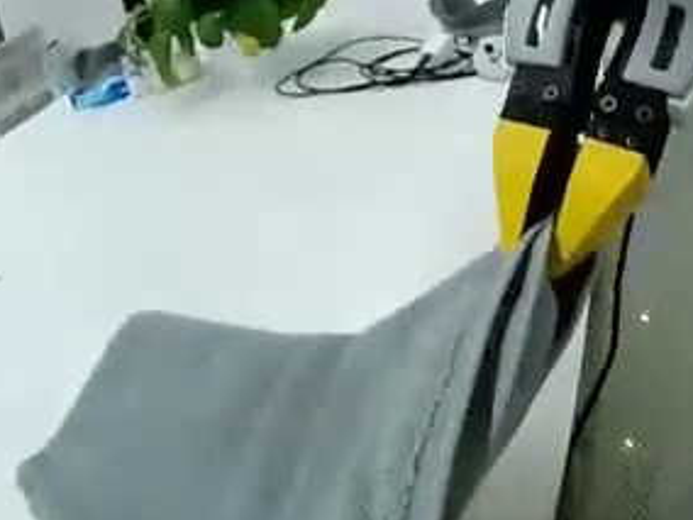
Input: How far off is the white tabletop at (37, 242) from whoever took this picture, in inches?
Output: It's roughly 21.5 in from the lens.
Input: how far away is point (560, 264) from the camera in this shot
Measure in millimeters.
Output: Point (560, 264) sits about 153 mm away.
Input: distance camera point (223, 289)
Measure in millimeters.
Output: Estimated at 407 mm.
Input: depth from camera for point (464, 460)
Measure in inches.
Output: Looks like 4.4 in.
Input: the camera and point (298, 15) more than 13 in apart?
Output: yes
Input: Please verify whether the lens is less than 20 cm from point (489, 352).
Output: yes
